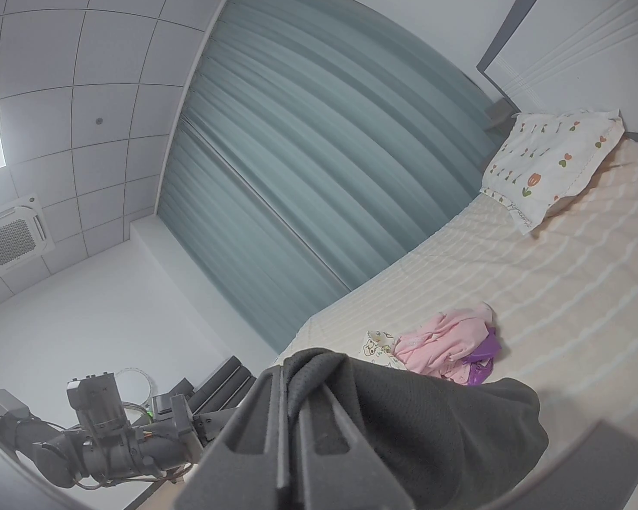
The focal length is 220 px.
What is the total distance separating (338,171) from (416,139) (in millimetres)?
584

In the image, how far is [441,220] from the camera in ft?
4.801

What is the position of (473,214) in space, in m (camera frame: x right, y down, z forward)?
(0.711, -0.177, 0.935)

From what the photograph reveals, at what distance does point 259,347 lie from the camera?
9.210 ft

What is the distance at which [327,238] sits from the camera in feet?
6.196

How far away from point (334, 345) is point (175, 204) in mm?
2745

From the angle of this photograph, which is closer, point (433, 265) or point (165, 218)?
point (433, 265)

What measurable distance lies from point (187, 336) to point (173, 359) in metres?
0.360

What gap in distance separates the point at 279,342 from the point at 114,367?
2.112 metres

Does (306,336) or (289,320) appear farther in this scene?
(289,320)

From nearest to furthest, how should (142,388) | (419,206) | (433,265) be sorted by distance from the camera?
(433,265)
(419,206)
(142,388)

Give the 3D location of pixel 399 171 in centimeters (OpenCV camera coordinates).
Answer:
(55.8, -55.4, 144.9)

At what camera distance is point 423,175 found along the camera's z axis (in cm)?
139.8

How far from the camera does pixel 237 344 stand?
2644mm

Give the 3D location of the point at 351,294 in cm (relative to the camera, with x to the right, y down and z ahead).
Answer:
(23.1, 27.0, 155.5)

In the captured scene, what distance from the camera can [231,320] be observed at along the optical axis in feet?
9.077

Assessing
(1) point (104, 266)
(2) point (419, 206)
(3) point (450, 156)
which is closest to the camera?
(3) point (450, 156)

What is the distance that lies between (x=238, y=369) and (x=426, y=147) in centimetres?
293.6

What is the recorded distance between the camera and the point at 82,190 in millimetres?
1493

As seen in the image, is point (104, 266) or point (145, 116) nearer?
point (145, 116)

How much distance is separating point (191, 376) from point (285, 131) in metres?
2.955

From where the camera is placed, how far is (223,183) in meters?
2.089

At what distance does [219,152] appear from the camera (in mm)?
1947
